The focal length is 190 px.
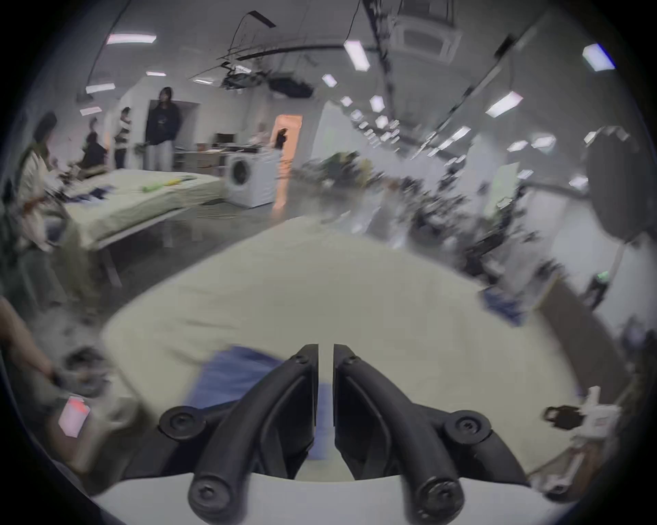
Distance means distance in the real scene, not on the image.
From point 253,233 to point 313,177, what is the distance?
5537 mm

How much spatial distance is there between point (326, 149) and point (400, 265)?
23.631 feet

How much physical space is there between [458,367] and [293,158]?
25.206 feet

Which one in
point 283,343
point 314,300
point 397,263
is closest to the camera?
point 283,343

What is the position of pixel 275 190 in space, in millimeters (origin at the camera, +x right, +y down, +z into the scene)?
(-837, -1153, 2859)

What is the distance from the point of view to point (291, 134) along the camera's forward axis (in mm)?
6178

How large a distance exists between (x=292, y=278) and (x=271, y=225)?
5.711ft

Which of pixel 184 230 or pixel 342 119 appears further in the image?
pixel 342 119

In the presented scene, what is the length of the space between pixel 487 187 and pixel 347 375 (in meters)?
6.996

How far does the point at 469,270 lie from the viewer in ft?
7.653

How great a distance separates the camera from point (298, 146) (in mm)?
6332

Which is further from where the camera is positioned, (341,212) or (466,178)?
(466,178)

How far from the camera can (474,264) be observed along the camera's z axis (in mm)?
2248

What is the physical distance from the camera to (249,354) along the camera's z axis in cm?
33.2

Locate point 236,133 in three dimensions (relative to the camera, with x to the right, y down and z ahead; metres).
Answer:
(-3.424, -4.857, 5.645)

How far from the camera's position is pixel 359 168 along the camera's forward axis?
669.7 cm

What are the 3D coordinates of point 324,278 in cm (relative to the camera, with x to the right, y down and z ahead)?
(-1.2, 5.0, 64.8)

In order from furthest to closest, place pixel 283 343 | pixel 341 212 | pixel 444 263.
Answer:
pixel 341 212
pixel 444 263
pixel 283 343

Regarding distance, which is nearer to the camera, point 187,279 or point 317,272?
point 187,279

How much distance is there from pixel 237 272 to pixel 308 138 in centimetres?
724.1

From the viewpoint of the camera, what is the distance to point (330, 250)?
84.9cm

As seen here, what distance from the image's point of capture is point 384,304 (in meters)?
0.598

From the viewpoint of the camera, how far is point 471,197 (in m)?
4.728
